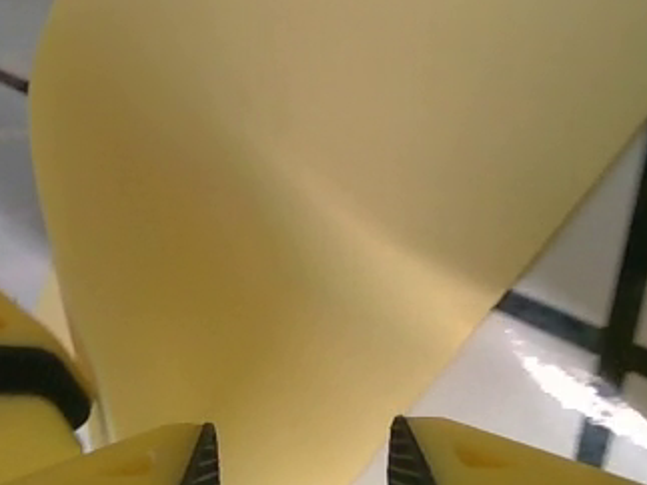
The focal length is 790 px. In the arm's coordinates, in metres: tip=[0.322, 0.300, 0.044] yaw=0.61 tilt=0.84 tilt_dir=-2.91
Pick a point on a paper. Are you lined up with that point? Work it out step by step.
Paper: at (411, 41)
Spot straight below the gripper: (461, 375)
Gap right in the picture: about -0.007 m
Gap up in the picture: about 0.048 m
Picture right, in the arm's axes = (cos(yaw), sin(yaw)) = (cos(0.61), sin(0.61)) = (0.820, 0.573)
Picture up, in the arm's axes = (-sin(yaw), cos(yaw)) = (-0.573, 0.820)
Move = gap right * picture right + gap up * picture up = -0.007 * (0.820, 0.573) + 0.048 * (-0.573, 0.820) = (-0.033, 0.035) m
New position = tip + move = (0.322, 0.300) + (-0.033, 0.035) = (0.289, 0.335) m
Distance to move = sqrt((-0.033)^2 + 0.035^2) = 0.048 m
Lined up (within 0.02 m)? 0.048 >= 0.02, so no
